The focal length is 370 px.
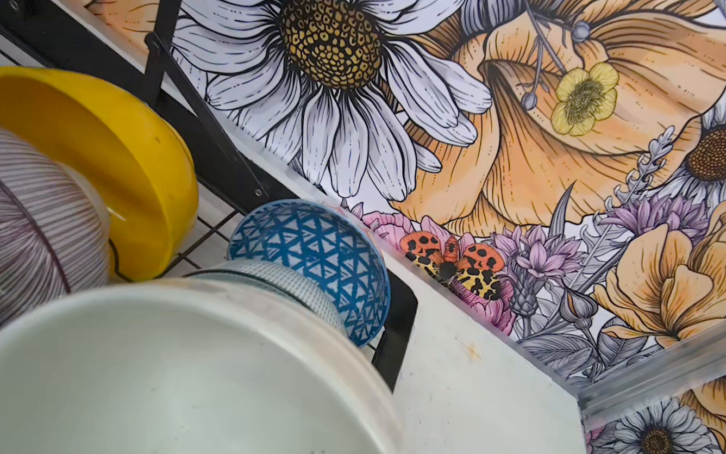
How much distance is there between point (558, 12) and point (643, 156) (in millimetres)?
158

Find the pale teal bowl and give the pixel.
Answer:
(290,281)

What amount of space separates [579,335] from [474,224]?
8.82 inches

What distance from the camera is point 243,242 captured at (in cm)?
22.9

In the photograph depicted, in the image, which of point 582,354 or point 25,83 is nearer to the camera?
point 25,83

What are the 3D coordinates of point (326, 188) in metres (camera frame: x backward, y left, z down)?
(-0.476, 0.041, -0.042)

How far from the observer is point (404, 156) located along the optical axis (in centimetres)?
42.5

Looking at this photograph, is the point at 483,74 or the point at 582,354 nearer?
the point at 483,74

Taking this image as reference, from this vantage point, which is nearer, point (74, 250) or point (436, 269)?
point (74, 250)

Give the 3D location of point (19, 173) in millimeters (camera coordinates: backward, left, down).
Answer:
(-160, 126, -17)

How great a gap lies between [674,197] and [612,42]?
168mm

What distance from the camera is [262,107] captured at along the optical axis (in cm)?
45.0

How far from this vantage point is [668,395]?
1.379 ft

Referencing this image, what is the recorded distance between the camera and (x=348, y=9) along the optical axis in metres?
0.375

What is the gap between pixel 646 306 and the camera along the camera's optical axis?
1.364 feet

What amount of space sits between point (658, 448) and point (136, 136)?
611 millimetres

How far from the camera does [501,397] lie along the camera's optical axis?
0.385m

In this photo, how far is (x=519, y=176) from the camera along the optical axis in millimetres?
394
